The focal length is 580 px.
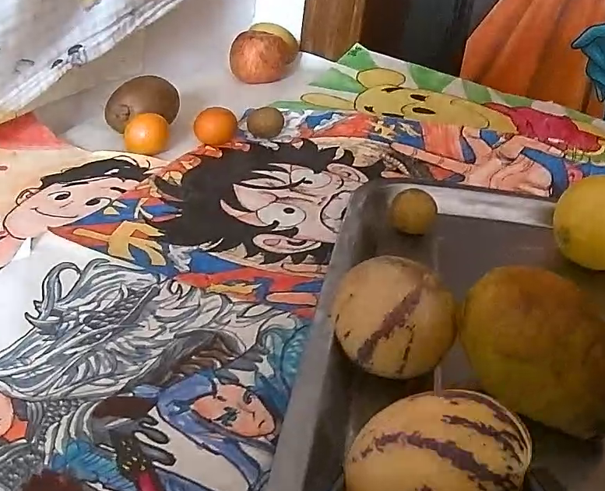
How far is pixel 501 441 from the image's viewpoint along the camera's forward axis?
4.68 inches

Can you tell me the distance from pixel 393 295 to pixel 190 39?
1.600 feet

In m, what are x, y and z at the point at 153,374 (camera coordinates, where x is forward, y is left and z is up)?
(0.208, 0.057, -0.046)

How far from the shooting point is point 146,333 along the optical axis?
0.762 feet

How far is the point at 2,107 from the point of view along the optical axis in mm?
367

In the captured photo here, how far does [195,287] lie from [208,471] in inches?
4.36

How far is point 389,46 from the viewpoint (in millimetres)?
827

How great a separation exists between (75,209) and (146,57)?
10.12 inches

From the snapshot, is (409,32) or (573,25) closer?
(573,25)

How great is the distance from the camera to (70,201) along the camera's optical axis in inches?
13.70

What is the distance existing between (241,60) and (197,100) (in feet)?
0.27

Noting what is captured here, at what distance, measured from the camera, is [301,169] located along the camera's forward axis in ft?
1.30

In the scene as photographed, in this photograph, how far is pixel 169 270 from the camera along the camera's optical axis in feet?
0.89

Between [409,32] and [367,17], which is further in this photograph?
[409,32]

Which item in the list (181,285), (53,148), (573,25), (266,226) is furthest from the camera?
(573,25)

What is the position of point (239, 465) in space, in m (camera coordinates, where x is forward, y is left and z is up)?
(0.170, 0.022, -0.067)

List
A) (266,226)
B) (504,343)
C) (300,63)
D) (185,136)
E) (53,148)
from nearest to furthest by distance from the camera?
(504,343) → (266,226) → (53,148) → (185,136) → (300,63)

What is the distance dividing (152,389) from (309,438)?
63 millimetres

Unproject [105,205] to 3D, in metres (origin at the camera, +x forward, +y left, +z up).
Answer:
(0.344, 0.123, 0.028)

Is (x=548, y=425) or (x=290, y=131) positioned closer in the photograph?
(x=548, y=425)

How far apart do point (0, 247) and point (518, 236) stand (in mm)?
301

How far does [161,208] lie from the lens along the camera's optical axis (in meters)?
0.34

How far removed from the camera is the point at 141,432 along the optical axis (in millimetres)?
178
